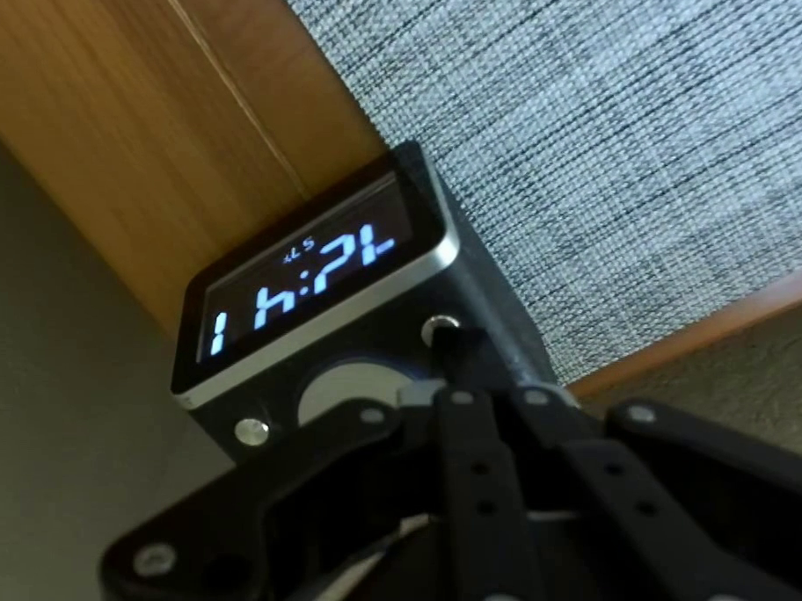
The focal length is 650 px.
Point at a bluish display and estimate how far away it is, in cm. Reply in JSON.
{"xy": [341, 243], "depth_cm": 20.1}
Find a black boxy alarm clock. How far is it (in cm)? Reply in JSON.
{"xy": [318, 307], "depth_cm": 18.6}
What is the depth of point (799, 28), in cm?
19.5
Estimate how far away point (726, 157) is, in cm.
21.3
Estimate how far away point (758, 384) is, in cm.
31.4
